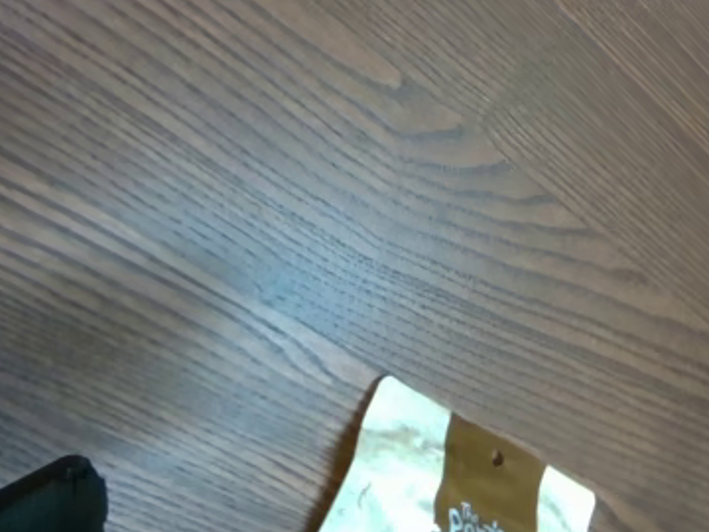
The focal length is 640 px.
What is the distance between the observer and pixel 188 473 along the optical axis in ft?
0.865

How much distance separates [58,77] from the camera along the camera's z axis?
9.68 inches

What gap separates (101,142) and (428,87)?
0.470ft

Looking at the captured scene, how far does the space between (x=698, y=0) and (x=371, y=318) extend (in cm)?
28.5

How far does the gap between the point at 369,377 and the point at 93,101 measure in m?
0.158

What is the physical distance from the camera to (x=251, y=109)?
0.271 m

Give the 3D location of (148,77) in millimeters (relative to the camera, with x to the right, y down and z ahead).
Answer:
(-78, -72, 257)

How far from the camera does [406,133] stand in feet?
0.974

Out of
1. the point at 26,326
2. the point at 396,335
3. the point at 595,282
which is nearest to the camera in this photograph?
the point at 26,326

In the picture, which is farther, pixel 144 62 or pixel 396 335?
pixel 396 335

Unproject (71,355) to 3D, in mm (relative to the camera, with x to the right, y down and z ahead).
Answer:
(-103, 33, 249)

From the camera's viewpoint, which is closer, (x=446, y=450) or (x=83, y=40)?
(x=83, y=40)

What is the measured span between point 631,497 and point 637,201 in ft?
0.561

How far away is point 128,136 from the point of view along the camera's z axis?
0.255 m

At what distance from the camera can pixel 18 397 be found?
0.243 meters

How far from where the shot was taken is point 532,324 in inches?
12.77

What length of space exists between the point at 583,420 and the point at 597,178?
13.4 centimetres

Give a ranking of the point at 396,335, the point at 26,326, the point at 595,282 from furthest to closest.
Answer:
the point at 595,282 → the point at 396,335 → the point at 26,326

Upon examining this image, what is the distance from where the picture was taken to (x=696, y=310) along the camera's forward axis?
37.0 centimetres

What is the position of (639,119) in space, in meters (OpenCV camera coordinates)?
(0.163, -0.084, 0.350)

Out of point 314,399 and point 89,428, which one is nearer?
point 89,428

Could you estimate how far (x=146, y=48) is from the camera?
257 mm

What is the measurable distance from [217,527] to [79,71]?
0.185 metres
